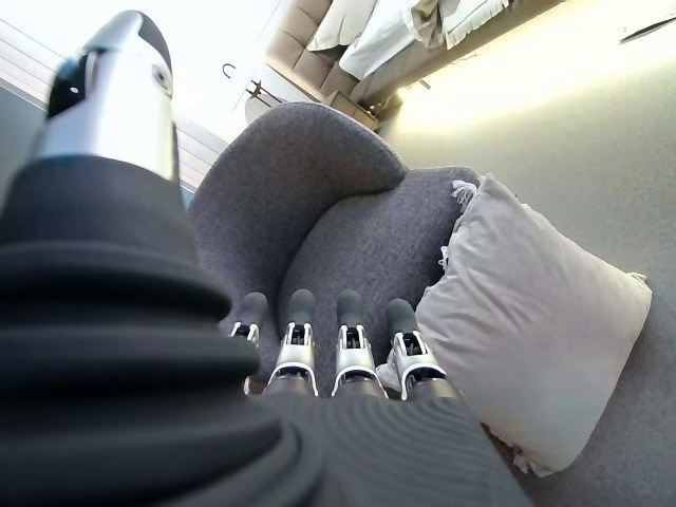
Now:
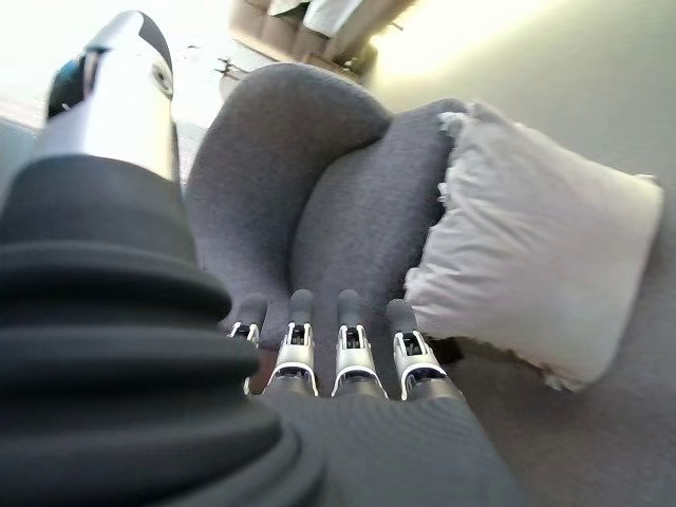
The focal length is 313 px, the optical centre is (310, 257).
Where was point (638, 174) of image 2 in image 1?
[630, 272]
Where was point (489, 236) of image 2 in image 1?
[481, 308]
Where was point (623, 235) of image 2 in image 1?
[610, 331]
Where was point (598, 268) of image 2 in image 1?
[582, 360]
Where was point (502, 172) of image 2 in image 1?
[502, 249]
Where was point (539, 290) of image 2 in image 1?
[522, 372]
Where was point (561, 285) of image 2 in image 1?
[544, 370]
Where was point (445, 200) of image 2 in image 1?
[444, 263]
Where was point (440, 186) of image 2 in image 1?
[443, 249]
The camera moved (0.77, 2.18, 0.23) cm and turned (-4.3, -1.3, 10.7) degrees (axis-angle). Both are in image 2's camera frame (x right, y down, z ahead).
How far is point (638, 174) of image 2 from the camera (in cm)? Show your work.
In image 1: (630, 272)
Lens distortion: too large to triangulate
Depth ~ 55.0 cm
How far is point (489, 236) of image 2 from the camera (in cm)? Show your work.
In image 1: (481, 308)
Lens distortion: small
Without the rotation = (481, 308) rotated by (4.3, 1.3, -10.7) degrees = (494, 251)
Parallax in y = 251 - 236 = 15 px
Pixels from centre = 251 - 257 = -6 px
Depth = (focal length * move down - pixels from centre * move ahead) / parallax = (313 * 2.18 - (-6) * 0.23) / 15 = (682.34 - (-1.38)) / 15 = 683.72 / 15 = 45.6 cm
